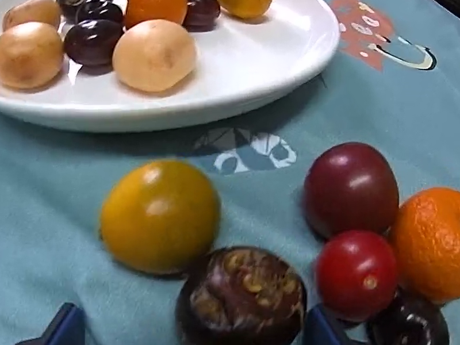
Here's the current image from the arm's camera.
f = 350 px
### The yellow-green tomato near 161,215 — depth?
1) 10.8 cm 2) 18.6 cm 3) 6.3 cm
1

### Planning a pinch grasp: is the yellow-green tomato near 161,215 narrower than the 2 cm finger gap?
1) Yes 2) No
2

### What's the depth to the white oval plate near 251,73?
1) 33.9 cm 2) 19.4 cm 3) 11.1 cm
2

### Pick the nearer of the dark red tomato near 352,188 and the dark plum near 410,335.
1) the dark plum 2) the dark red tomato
1

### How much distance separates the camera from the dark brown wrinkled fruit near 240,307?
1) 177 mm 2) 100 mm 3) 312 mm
2

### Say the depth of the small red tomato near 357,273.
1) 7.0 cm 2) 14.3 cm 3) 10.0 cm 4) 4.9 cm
3

